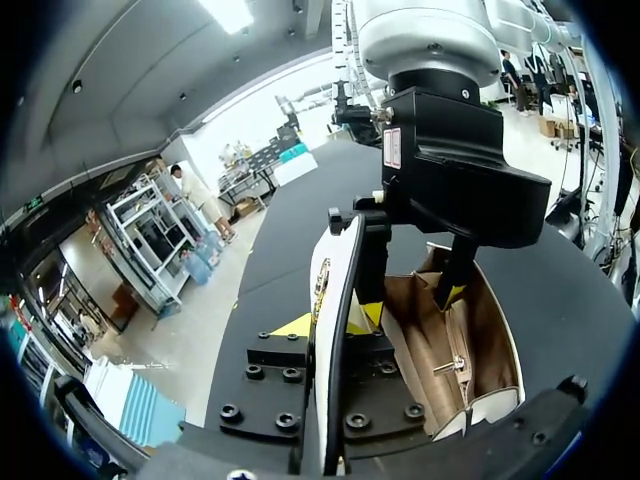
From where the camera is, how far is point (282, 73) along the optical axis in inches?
169.44

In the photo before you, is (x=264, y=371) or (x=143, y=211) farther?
(x=143, y=211)

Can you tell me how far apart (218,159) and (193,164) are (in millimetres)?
789

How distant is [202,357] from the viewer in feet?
4.977

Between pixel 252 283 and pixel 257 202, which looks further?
pixel 257 202

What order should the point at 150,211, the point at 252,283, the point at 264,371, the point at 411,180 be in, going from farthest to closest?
the point at 150,211
the point at 252,283
the point at 411,180
the point at 264,371

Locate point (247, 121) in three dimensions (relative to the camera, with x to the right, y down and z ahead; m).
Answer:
(-1.955, -3.146, 4.865)

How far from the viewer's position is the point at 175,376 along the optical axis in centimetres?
139.1

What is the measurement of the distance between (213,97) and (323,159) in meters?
4.874

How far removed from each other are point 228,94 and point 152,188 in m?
3.214

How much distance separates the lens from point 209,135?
15.808ft

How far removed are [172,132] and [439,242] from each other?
6574 mm

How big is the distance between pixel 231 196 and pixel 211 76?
3.326 metres

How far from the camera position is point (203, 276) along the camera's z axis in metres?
2.857

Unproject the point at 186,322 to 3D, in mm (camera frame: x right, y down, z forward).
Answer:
(-1704, 1080, 2159)

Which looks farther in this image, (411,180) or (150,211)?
(150,211)

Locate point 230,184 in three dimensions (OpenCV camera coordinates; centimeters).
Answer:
(-235.0, -140.6, 510.3)

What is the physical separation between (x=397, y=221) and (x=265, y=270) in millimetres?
507

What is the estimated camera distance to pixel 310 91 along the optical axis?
4.095ft

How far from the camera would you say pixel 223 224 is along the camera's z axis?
391.4cm

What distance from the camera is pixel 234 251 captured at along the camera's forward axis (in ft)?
11.197

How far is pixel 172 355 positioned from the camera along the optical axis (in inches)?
66.54

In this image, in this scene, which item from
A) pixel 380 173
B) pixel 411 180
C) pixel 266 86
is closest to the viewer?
pixel 411 180
